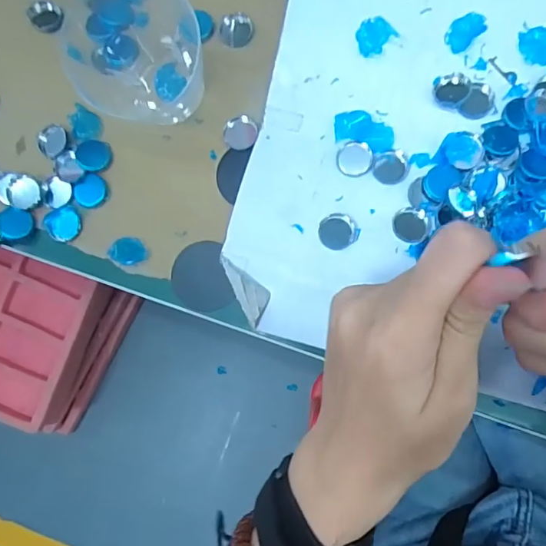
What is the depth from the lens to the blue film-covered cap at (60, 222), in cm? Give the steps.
Edges: (42, 224), (82, 224)
Real size across the line of sight ≈ 2.2 cm
Size in the image = 82 − 42 = 40 px
Focal length ≈ 470 px
Distance = focal length × real size / size in the image = 470 × 2.2 / 40 = 25.9 cm
